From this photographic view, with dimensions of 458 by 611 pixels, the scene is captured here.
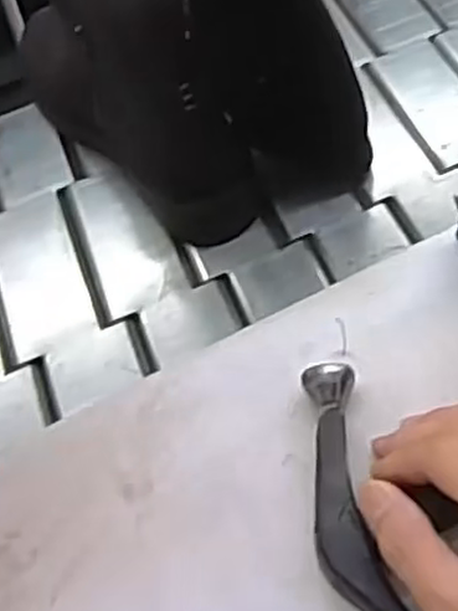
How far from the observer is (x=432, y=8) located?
640 millimetres

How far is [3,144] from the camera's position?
63.9 centimetres

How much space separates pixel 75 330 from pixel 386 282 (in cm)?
21.2

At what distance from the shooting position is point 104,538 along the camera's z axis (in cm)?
43.6

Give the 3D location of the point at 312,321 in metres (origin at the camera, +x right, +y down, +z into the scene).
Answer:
(0.048, 0.008, 0.467)

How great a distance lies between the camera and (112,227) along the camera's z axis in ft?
1.95

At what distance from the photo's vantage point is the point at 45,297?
57.0 cm

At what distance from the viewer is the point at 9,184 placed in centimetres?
62.1

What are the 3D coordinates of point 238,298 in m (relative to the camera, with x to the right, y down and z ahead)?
(0.007, -0.006, 0.547)

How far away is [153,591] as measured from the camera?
41.9 cm

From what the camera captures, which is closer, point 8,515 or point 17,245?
point 8,515

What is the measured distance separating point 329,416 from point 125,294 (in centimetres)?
19.7

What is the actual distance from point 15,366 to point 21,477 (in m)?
0.11

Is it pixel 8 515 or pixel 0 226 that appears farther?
pixel 0 226

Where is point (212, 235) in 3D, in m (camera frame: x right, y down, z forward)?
(-0.011, -0.050, 0.572)

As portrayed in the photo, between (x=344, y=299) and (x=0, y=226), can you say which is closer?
(x=344, y=299)

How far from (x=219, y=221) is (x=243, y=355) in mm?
134

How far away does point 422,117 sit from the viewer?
1.928ft

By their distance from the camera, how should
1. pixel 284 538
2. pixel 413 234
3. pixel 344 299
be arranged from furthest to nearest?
pixel 413 234, pixel 344 299, pixel 284 538

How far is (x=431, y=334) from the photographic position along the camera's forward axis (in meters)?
0.45

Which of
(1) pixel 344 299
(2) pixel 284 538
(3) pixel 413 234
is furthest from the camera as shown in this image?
(3) pixel 413 234

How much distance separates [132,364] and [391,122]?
259mm

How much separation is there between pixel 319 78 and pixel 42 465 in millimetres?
262
